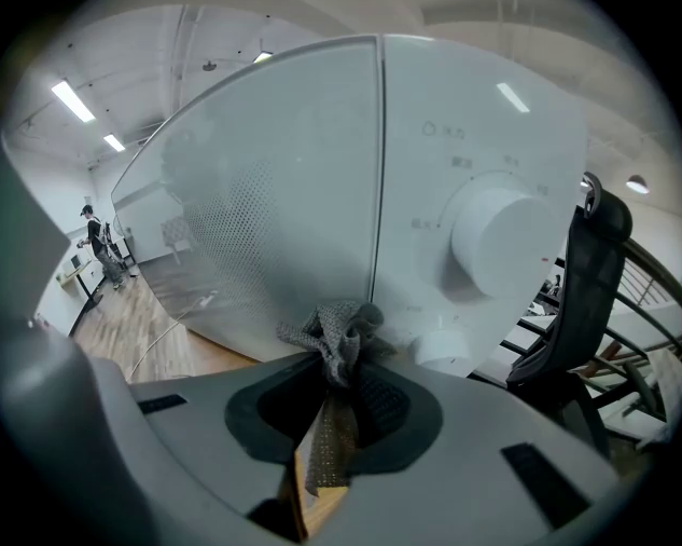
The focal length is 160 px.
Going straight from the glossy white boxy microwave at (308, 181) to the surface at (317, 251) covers 3.9 centimetres.
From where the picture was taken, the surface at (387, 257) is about 8.6 centimetres away.
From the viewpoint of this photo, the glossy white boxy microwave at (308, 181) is 6.5 centimetres away.
